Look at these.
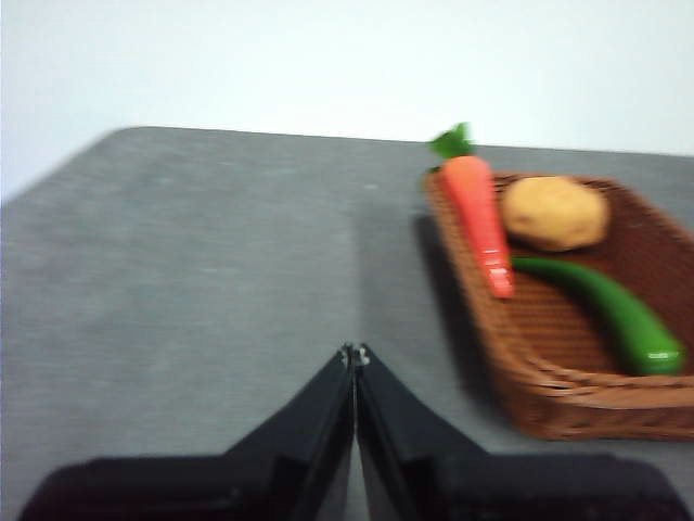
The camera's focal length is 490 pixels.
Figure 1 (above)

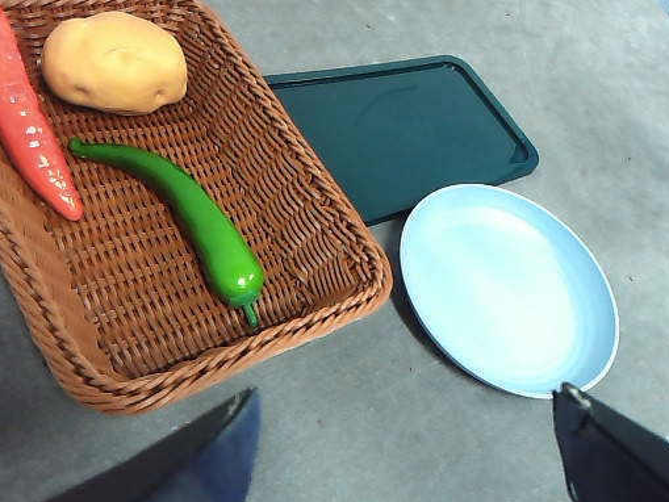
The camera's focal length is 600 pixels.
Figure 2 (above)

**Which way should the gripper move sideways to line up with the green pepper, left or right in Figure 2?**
Left.

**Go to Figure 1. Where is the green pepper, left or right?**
Right.

